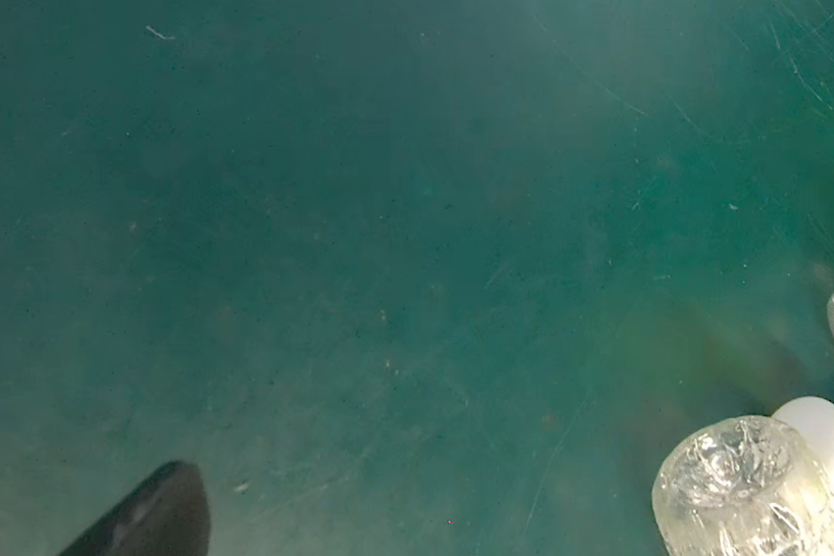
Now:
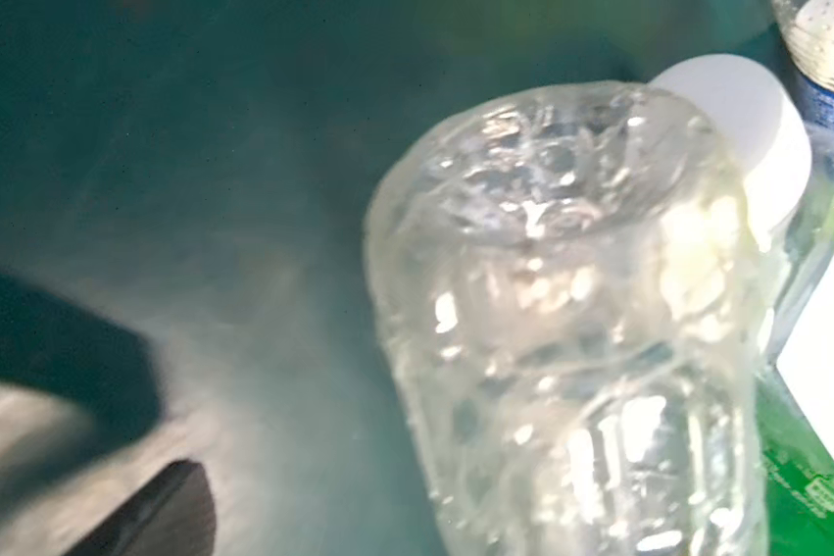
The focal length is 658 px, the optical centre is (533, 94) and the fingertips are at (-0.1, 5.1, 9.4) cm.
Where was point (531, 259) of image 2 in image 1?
[733, 516]
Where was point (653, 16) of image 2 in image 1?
[767, 370]
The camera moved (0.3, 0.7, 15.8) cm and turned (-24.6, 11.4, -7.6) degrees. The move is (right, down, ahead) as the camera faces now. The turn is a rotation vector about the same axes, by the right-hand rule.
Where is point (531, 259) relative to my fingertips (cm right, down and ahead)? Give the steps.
In image 1: (733, 516)
Lens distortion: small, but non-square pixels can throw off triangulation
Estimated depth ≈ 9.2 cm
Right of the camera ≈ 0.0 cm
Down from the camera ≈ 2.1 cm
From the fingertips = (right, down, depth) - fingertips = (0.0, 2.1, 9.2) - (-0.1, 5.1, 9.4) = (0.1, -3.0, -0.2) cm
Between the fingers? no
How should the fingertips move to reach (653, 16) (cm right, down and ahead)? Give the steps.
In image 1: (767, 370)
Lens distortion: small, but non-square pixels can throw off triangulation
Estimated depth ≈ 16.1 cm
Right of the camera = (x - centre x) * depth / focal length = (653 - 533) * 16.1 / 658 = 2.9 cm
Down from the camera = (y - centre y) * depth / focal length = (16 - 94) * 16.1 / 658 = -1.9 cm
From the fingertips = (right, down, depth) - fingertips = (2.9, -1.9, 16.1) - (-0.1, 5.1, 9.4) = (3.0, -7.0, 6.7) cm
Between the fingers? no
